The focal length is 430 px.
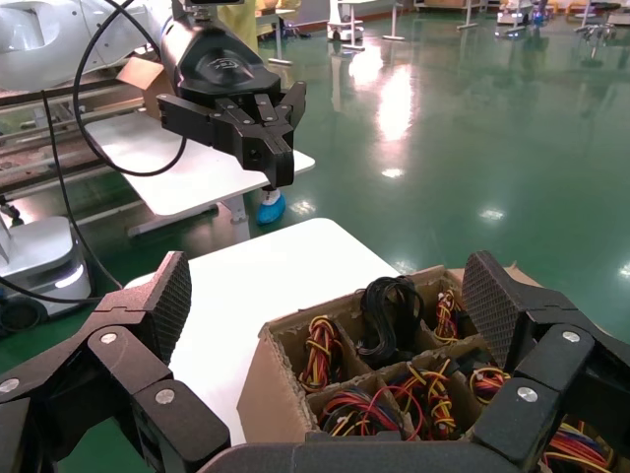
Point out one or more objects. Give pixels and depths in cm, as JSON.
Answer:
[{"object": "box", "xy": [266, 395], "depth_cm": 46.4}]

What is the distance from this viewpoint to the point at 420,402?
42.7 centimetres

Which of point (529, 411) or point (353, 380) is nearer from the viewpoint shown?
point (529, 411)

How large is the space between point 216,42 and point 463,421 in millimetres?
420

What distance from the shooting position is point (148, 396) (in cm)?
7.9

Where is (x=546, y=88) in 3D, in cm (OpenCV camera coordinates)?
(221.2, -141.7, 418.2)

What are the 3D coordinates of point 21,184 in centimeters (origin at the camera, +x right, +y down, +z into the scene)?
(-130.1, -22.9, 183.5)

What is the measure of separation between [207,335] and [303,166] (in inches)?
32.13

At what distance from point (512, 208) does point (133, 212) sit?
7.090 feet

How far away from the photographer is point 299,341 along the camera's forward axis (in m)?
0.494

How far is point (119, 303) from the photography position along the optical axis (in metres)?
0.114

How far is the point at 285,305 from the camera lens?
89.6 centimetres

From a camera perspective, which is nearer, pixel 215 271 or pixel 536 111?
pixel 215 271

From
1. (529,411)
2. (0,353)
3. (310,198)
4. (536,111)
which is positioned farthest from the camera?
(536,111)

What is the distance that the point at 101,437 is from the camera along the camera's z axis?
1.310 metres

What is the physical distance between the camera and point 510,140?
3.186 m

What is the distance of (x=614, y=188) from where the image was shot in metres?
2.543

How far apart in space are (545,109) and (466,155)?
1.258 metres
